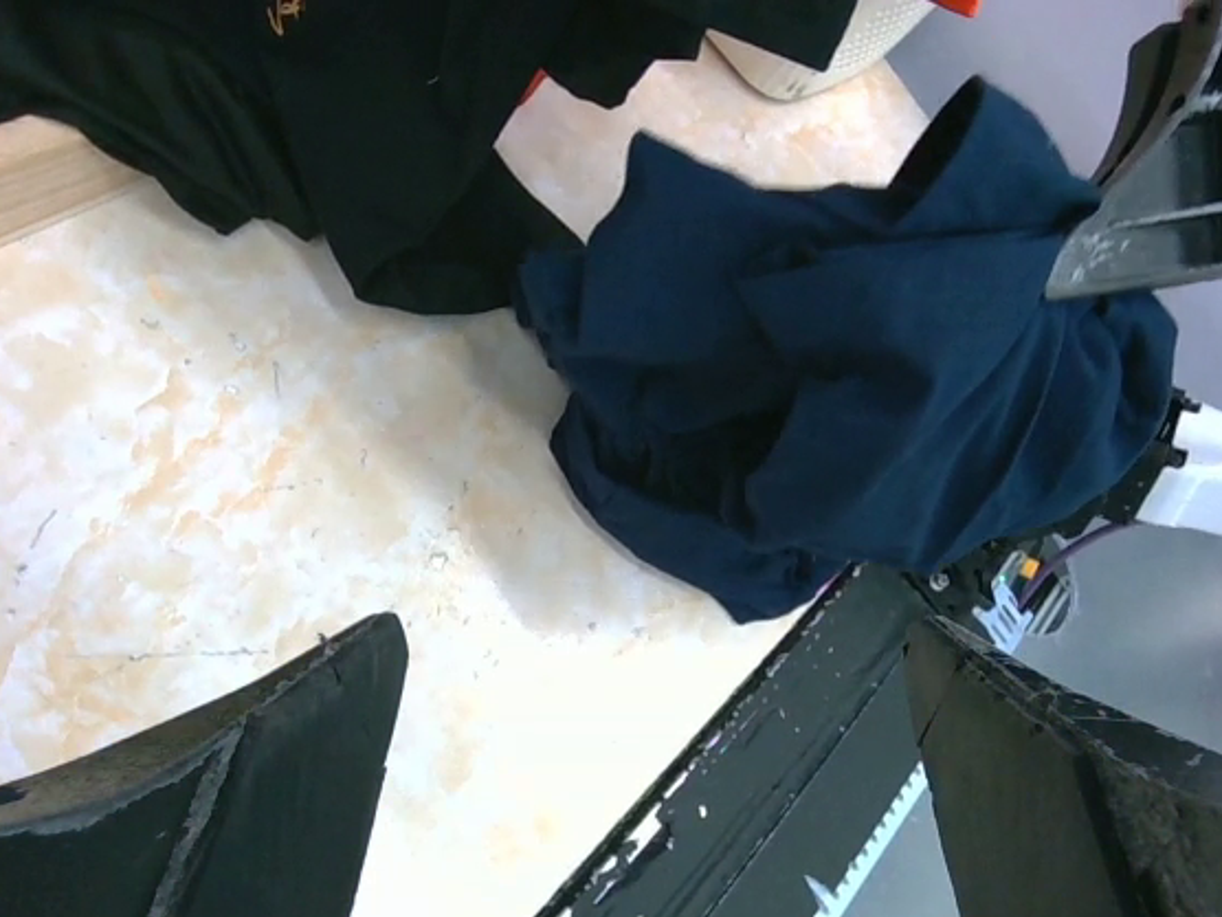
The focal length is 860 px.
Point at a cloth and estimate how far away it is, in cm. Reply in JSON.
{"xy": [827, 379], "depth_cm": 33.3}
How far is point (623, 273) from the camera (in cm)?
34.8
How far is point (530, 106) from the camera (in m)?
0.55
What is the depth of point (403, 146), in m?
0.39
